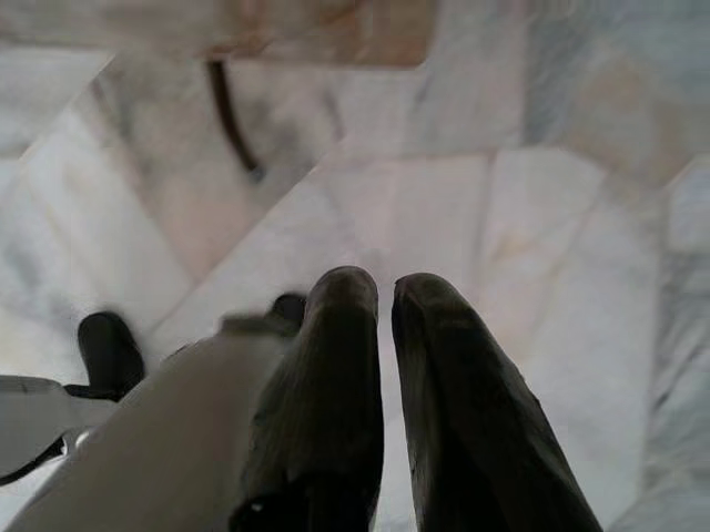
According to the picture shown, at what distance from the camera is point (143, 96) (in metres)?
0.62

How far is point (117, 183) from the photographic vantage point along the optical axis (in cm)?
62.4

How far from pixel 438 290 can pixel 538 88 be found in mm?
640

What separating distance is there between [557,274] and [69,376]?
0.71m

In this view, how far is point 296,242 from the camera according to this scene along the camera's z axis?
0.63 m

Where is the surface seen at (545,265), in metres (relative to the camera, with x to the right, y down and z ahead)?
(0.276, 0.010, 0.641)

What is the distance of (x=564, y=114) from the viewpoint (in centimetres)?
63.0

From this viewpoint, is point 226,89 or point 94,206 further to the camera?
point 94,206

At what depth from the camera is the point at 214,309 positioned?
0.63 metres

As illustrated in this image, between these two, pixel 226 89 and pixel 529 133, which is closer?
pixel 226 89

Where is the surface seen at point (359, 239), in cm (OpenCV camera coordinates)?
(0.9, -2.6, 63.1)

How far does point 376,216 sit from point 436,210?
8.5 centimetres

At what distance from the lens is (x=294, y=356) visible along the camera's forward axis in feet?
0.22

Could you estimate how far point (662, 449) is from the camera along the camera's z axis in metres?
0.66

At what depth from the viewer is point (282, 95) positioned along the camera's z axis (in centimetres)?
61.5

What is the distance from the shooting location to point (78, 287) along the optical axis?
24.81 inches

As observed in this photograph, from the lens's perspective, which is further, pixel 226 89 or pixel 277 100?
pixel 277 100

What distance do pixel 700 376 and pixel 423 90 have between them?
579 mm

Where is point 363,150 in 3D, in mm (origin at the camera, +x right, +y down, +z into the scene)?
(13, -151, 624)

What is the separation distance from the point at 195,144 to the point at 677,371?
76.5 centimetres

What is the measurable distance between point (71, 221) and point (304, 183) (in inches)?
13.12
